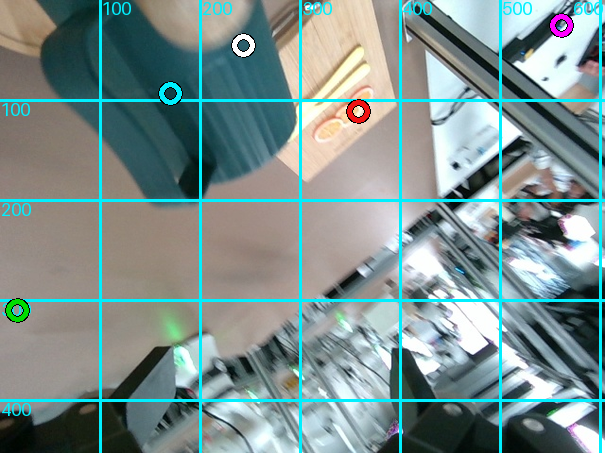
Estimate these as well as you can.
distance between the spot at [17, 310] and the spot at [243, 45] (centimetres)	62.9
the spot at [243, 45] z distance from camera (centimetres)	16.6
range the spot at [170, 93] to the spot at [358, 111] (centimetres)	53.7
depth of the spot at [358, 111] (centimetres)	66.2
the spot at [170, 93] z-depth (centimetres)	17.2
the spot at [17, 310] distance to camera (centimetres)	57.5
